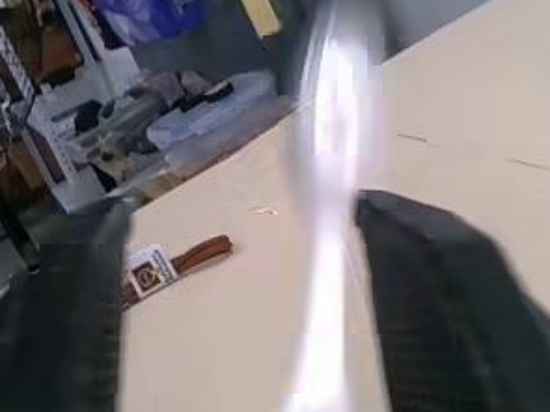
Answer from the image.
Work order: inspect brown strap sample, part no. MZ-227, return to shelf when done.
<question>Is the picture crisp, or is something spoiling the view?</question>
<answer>It is rather blurry, and a bright white glare streaks down the middle.</answer>
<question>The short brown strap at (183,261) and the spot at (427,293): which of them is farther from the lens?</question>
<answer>the short brown strap at (183,261)</answer>
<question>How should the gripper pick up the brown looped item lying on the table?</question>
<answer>Pinch it gently around the loop</answer>
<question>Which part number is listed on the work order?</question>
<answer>MZ-227</answer>
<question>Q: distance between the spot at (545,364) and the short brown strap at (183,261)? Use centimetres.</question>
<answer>43 centimeters</answer>
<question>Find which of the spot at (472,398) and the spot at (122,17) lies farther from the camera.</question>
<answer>the spot at (122,17)</answer>
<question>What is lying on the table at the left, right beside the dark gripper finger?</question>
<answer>A brown strap-like loop with a label</answer>
